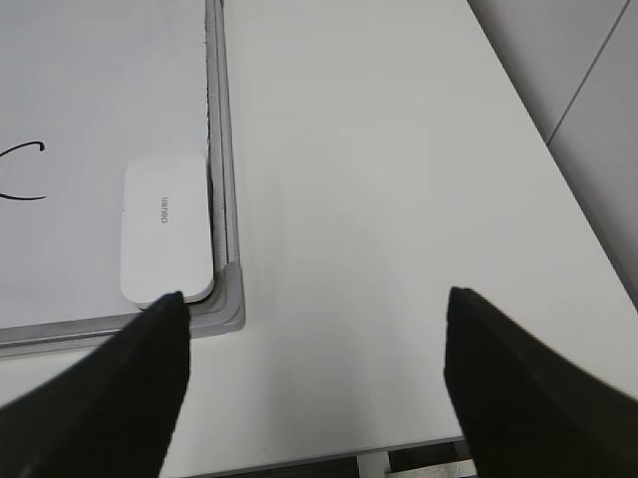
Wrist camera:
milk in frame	No.
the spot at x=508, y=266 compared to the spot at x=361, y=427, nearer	spot at x=361, y=427
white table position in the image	x=399, y=150
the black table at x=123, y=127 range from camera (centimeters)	No black table in this image.
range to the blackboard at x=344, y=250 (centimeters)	Not visible.
